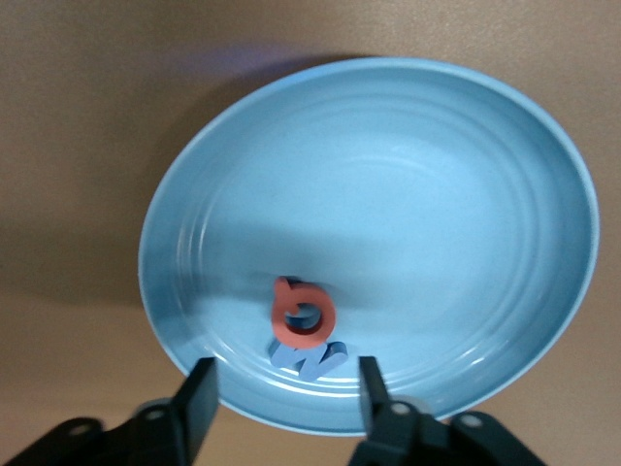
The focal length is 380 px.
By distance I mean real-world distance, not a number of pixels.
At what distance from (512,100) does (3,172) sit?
20.0 centimetres

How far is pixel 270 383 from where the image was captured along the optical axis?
0.208 meters

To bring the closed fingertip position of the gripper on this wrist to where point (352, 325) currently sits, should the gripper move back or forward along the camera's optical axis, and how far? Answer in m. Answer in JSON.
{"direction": "forward", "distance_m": 0.033}

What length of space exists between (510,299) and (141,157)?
0.608ft

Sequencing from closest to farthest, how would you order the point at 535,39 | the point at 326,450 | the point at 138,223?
the point at 535,39 → the point at 138,223 → the point at 326,450

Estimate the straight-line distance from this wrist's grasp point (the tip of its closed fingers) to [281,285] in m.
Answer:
0.039

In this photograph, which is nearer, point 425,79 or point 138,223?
point 425,79

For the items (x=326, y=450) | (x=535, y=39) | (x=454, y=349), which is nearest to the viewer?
(x=535, y=39)

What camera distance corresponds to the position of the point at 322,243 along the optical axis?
17.3 cm

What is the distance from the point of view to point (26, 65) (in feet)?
0.450

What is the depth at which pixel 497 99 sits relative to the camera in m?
0.130

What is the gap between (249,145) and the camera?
0.473ft

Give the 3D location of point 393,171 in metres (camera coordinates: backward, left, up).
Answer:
(-0.156, -0.034, 0.026)

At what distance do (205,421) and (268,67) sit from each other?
0.133 meters

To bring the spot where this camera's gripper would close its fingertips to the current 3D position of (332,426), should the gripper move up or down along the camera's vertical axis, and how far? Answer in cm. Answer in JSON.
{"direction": "down", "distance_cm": 4.9}

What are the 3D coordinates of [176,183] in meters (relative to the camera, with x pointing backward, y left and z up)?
(-0.139, 0.051, 0.019)

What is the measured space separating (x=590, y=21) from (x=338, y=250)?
131mm

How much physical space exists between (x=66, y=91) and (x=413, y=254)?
0.160m

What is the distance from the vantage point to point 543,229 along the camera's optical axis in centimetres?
16.6

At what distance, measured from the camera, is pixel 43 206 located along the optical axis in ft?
0.538

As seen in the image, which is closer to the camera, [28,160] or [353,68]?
[353,68]

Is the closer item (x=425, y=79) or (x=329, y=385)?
(x=425, y=79)

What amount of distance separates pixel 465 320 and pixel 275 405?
0.113 metres

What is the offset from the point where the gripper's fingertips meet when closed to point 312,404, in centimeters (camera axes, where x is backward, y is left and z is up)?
(-5.0, -1.1, -3.7)

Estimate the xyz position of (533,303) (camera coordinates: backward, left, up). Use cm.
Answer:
(-18.4, -10.9, -3.4)

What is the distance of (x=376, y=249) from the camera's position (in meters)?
0.175

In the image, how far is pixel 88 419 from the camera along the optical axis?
0.107 m
